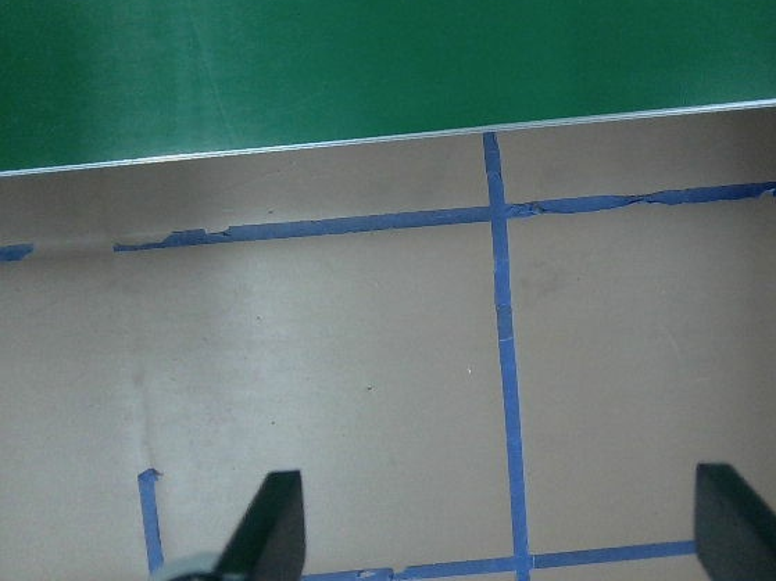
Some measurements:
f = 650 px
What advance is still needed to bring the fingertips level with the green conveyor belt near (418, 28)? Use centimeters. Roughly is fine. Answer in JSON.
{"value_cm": 20}
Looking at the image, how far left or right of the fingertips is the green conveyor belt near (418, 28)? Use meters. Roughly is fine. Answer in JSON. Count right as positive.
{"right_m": -0.03}
